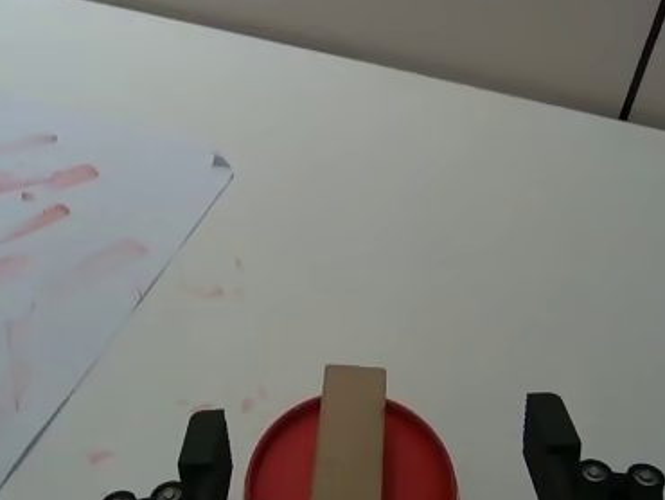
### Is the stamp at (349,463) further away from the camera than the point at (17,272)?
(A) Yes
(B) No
B

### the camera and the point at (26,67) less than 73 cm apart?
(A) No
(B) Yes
B

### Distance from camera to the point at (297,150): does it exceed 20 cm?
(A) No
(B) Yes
B

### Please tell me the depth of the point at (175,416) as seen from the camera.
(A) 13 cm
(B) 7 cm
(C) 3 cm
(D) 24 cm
D

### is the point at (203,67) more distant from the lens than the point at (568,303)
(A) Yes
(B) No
A

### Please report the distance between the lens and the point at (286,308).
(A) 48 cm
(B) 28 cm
B

